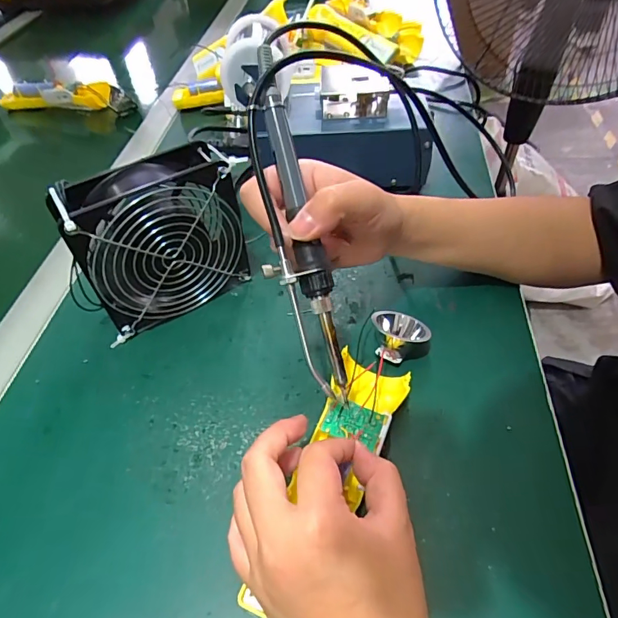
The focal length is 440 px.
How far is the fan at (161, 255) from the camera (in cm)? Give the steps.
Edges: (62, 239), (230, 163)
Real size ≈ 14.5 cm
Size in the image = √((230 - 62)² + (239 - 163)²) = 184 px
Distance from the camera = focal length × real size / size in the image = 440 × 14.5 / 184 = 34.7 cm
